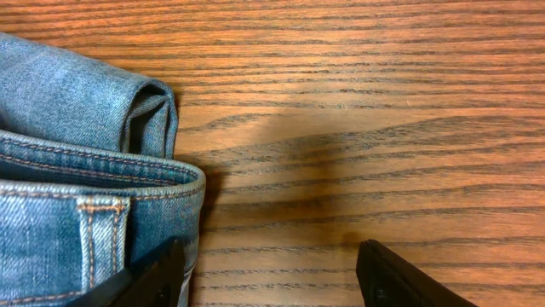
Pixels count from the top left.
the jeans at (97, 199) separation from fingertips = 55 mm
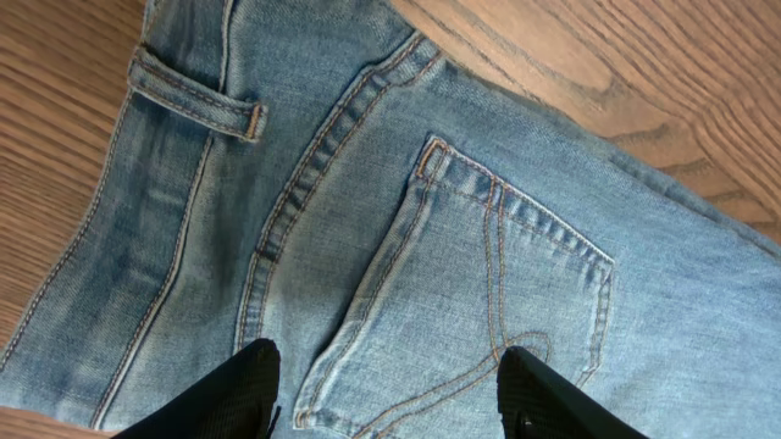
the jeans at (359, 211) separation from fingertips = 57 mm
